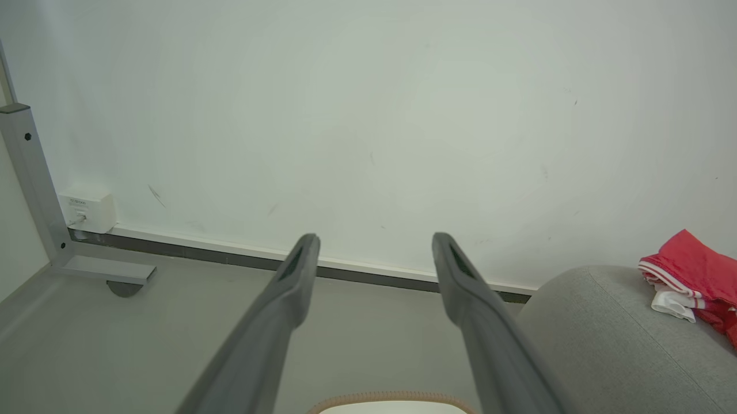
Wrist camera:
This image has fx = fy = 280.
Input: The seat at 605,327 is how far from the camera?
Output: 45.5 cm
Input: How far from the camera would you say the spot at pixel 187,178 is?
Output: 61.8 cm
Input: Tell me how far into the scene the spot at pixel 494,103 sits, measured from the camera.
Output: 58.5 cm
